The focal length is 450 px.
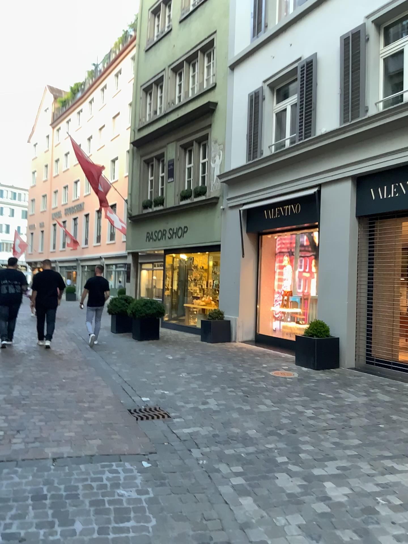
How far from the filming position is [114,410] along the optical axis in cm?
455

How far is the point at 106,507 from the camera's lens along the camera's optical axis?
259cm

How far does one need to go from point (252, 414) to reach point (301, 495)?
167 cm

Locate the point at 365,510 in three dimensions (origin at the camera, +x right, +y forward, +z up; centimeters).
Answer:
(98, 272, -147)

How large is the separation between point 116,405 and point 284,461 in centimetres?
199

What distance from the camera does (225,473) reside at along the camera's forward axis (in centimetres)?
316

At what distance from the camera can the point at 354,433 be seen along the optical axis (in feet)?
13.4

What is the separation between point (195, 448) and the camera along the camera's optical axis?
143 inches

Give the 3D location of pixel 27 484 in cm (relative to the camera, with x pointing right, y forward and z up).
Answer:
(-109, 281, -136)

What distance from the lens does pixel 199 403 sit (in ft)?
16.0

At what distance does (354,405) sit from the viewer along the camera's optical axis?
4898 millimetres

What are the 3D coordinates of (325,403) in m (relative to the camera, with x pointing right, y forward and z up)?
(1.33, 4.94, -1.51)

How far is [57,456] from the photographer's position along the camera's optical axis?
3.28m

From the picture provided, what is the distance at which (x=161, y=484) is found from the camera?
9.67 ft
